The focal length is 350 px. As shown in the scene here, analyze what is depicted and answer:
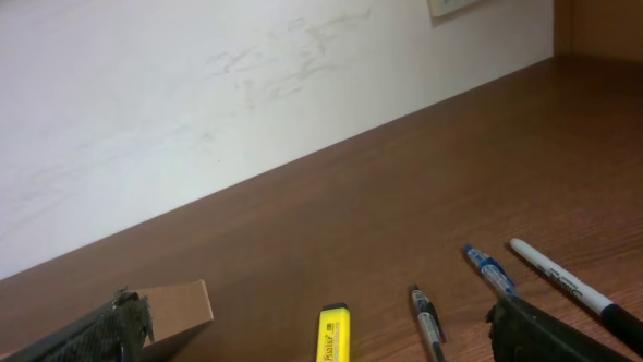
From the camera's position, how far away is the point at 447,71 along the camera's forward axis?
0.628 m

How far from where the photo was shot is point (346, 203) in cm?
46.0

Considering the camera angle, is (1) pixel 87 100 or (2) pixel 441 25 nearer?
(1) pixel 87 100

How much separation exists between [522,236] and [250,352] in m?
0.263

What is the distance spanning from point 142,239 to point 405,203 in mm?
425

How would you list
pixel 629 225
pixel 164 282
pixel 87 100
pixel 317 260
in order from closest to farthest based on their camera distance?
pixel 629 225 → pixel 317 260 → pixel 164 282 → pixel 87 100

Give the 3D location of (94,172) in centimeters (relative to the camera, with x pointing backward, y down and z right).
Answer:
(-57.9, -1.3, -37.6)

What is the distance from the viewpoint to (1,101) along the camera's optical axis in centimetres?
50.9

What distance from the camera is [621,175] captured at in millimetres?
339

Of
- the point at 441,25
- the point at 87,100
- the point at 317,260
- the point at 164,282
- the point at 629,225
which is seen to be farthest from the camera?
the point at 441,25

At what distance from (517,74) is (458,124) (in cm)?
19.8

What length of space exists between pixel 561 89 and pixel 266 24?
0.456 m

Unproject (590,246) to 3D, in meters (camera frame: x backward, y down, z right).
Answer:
(-0.283, 0.053, 0.217)

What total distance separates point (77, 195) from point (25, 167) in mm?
84

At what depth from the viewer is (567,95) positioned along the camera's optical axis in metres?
0.510

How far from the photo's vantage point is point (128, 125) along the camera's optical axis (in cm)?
55.9

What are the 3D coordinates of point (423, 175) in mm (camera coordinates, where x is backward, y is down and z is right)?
(-456, -8, 131)

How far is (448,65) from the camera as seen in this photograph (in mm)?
623

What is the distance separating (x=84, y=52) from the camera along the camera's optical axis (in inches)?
19.86

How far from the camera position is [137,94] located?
54.3 cm

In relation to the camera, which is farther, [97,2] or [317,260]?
[97,2]

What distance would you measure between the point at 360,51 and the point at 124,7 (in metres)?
0.354

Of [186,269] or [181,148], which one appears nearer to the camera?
[186,269]
